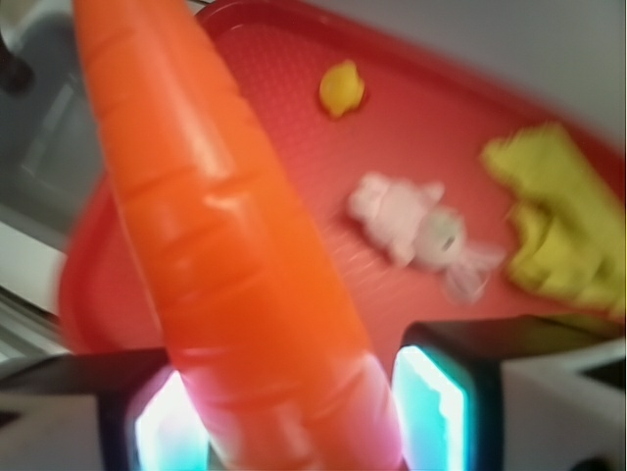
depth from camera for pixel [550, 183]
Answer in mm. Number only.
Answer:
206
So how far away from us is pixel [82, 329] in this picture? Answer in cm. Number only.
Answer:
20.9
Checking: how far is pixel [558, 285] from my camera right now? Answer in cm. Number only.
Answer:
20.1
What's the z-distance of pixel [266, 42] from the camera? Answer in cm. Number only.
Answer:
22.9
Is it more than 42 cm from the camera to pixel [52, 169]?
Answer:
No.
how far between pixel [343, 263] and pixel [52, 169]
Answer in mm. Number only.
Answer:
225
